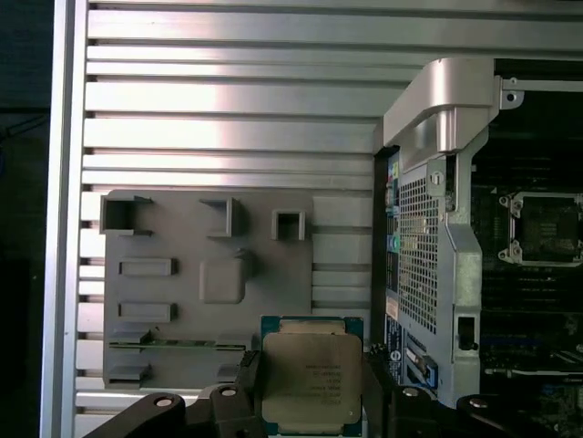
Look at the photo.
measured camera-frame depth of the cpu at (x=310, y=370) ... 0.154 metres
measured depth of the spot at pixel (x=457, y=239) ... 0.220 metres
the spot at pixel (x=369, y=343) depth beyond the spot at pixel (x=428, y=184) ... 0.144 metres
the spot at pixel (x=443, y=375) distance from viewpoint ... 0.226 metres
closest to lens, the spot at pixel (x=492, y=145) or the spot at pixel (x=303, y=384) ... the spot at pixel (x=303, y=384)
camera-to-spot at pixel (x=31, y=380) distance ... 1.202 metres
